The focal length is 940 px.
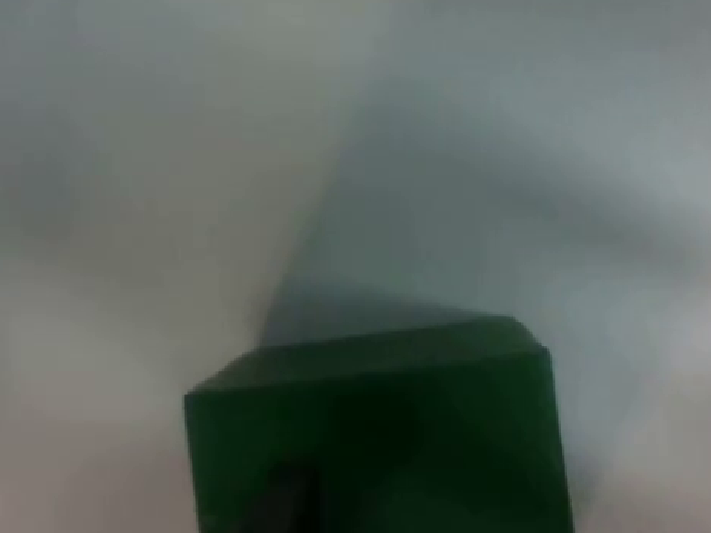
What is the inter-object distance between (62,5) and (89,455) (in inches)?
3.28

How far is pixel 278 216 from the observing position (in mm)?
171

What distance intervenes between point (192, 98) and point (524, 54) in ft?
0.198

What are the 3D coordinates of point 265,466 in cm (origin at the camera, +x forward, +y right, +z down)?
(12.3, -1.2, 2.6)

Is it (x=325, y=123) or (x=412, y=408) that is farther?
(x=325, y=123)

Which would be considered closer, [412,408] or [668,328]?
[412,408]

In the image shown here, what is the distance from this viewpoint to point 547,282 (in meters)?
0.167

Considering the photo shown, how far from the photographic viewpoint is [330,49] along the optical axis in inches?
6.66

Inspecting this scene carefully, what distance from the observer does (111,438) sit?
0.175 metres

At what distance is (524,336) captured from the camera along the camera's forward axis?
0.144m

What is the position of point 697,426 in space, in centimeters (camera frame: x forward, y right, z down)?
(16.6, 6.0, 2.8)

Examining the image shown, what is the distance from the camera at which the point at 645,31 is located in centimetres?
16.5

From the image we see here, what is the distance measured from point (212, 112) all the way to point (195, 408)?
6.6 cm

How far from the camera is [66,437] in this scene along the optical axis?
6.90 inches

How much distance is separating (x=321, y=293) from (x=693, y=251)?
66mm

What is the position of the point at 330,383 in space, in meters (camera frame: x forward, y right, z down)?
(0.122, -0.003, 0.015)

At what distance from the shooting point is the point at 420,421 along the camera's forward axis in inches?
4.78

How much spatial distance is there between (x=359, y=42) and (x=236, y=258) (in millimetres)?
45

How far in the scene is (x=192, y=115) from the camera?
0.563 ft

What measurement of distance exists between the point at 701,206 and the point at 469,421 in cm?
7.0
